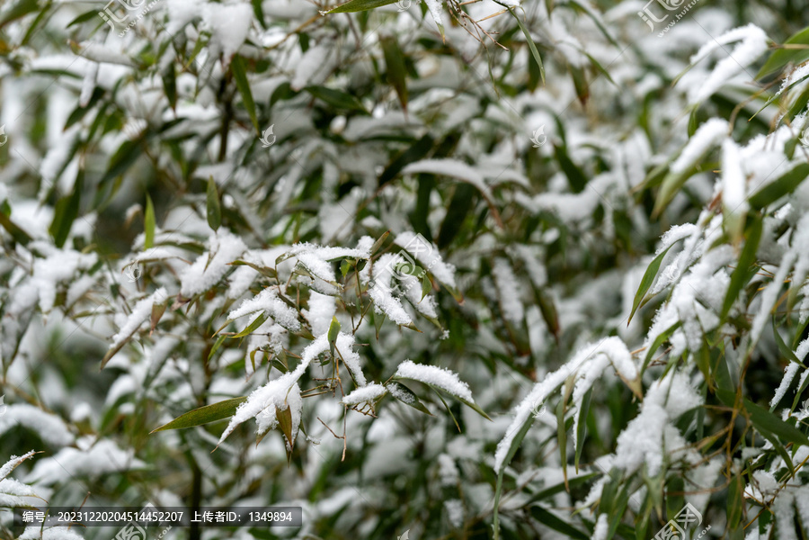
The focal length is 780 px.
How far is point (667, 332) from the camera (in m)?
0.67
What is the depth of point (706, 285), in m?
0.66
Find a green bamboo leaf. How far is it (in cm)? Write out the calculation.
Location: (742, 266)
Endpoints: (723, 319), (760, 218)
Size in the image = √((760 − 723)² + (319 − 218)²) = 108 px
True size ≈ 8.5 cm
Distance from the camera = focal length × true size ÷ size in the image = 780 × 8.5 ÷ 108 = 61.4 cm
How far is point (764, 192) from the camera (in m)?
0.60
